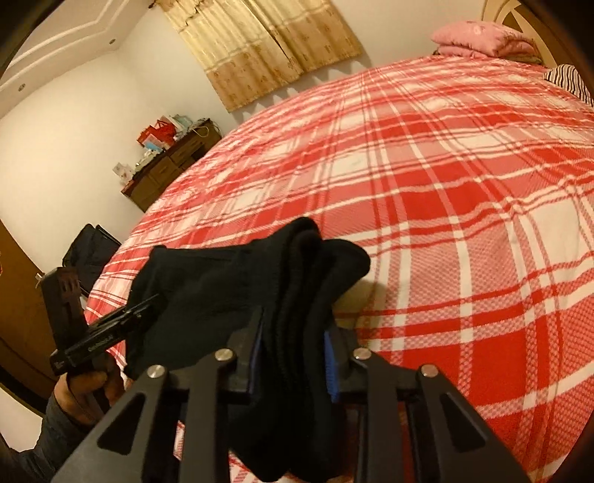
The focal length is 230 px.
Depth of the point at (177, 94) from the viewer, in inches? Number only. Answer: 78.9
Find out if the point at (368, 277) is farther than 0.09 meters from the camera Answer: Yes
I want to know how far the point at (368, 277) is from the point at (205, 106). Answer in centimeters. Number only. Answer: 281.0
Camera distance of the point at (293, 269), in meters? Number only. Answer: 0.114
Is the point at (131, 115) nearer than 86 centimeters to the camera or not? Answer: No
